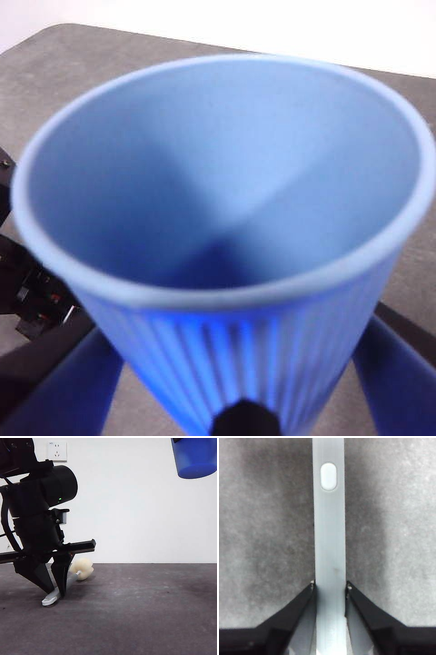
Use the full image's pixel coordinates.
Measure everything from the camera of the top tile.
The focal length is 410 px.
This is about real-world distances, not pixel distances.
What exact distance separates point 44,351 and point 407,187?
8.0 cm

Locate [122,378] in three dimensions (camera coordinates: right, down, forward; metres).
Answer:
(-0.085, 0.145, 0.376)

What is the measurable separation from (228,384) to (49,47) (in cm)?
92.3

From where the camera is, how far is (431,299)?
391mm

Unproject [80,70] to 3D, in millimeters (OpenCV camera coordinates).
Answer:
(-252, -271, 769)

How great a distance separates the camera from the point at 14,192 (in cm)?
7.4

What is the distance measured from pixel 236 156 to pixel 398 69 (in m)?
0.655

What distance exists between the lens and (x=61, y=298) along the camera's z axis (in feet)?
1.107

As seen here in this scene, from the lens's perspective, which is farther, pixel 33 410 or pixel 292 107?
pixel 292 107

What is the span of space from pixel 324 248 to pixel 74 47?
0.857m

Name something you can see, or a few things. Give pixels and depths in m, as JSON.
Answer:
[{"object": "blue ribbed cup", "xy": [222, 227], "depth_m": 0.134}]

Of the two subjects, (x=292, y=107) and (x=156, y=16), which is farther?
(x=156, y=16)

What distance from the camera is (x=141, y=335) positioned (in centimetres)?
6.4

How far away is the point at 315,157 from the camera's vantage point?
10.7cm

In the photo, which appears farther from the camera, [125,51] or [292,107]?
[125,51]

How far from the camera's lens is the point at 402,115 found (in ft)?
0.251

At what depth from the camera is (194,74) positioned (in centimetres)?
10.5

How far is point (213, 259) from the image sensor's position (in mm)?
140
